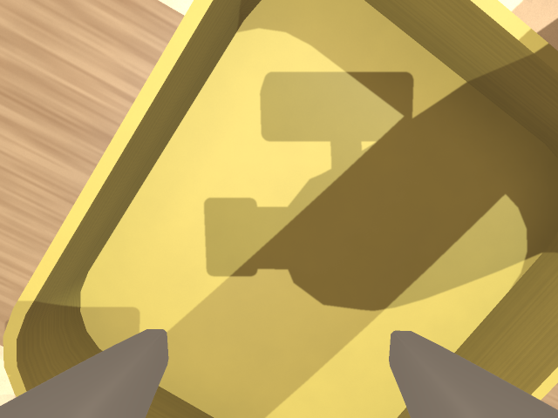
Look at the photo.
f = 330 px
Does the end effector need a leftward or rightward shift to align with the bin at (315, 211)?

Right

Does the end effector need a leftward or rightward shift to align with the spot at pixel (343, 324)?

Right

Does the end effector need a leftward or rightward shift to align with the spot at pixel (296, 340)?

Right

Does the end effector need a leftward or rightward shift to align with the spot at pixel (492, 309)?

Right

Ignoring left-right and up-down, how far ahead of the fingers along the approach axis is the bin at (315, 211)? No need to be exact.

Approx. 13cm

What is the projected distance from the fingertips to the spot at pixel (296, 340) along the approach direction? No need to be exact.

Approx. 13cm

